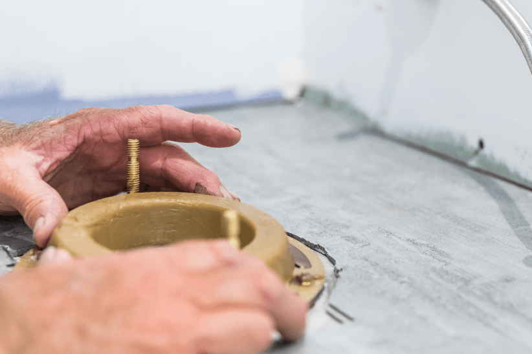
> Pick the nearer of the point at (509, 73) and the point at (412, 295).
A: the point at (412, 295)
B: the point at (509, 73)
A
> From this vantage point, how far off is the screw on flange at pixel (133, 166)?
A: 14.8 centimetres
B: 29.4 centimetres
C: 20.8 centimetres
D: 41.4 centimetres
D
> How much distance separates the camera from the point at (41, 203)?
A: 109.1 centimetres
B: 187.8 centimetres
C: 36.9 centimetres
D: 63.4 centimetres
C
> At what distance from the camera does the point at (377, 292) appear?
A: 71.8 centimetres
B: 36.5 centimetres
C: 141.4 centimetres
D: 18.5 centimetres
B
